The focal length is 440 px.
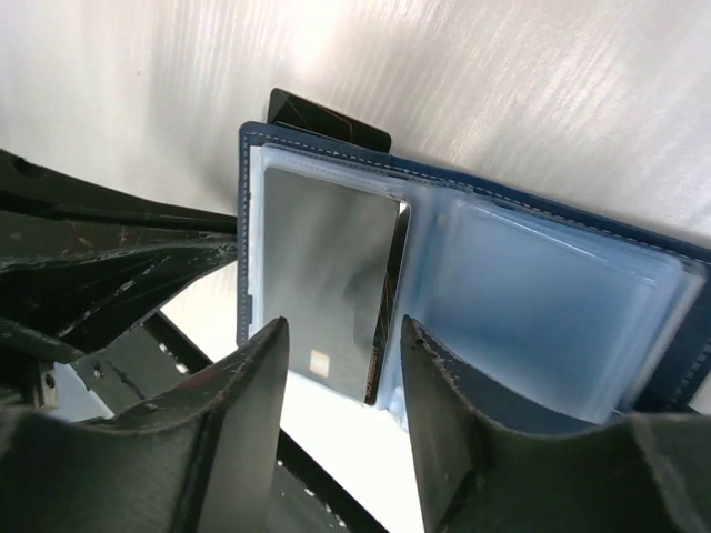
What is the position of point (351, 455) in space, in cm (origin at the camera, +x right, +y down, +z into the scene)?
(-0.2, 9.0, 21.0)

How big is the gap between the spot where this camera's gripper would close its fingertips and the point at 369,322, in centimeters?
1.1

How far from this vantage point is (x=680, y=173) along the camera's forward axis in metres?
0.104

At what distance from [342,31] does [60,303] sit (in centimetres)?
13.7

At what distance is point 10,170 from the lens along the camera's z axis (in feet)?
0.432

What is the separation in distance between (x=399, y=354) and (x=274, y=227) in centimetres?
6.5

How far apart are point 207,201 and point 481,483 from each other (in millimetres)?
177

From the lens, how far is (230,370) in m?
0.096

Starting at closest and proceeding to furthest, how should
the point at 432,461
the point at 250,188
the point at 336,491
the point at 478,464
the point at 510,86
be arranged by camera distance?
the point at 478,464 < the point at 432,461 < the point at 510,86 < the point at 250,188 < the point at 336,491

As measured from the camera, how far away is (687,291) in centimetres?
10.7

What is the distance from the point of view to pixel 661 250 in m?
0.109

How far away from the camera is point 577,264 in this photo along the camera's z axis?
116 mm

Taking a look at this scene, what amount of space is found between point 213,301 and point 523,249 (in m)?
0.163

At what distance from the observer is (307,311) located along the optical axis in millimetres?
170

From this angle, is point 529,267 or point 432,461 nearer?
point 432,461

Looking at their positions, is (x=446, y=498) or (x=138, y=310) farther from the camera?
(x=138, y=310)

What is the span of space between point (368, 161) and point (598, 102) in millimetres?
64

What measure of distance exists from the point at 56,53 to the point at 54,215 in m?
0.147

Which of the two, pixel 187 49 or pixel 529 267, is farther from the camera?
pixel 187 49

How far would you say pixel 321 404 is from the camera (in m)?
0.209

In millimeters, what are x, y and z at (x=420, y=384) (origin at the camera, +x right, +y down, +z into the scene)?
(17, 30, 112)

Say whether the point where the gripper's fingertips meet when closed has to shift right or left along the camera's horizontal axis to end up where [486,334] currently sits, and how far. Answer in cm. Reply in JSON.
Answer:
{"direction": "right", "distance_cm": 4.5}

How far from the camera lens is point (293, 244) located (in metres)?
0.160

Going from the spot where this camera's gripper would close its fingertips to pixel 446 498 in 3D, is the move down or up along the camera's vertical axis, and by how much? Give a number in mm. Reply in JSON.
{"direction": "down", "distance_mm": 24}

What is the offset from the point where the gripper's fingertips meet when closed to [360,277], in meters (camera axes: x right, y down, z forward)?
(0.005, -0.018, 0.001)

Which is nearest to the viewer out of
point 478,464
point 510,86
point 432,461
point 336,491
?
point 478,464

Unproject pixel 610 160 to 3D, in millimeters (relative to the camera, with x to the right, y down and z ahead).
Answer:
(66, -28, 111)
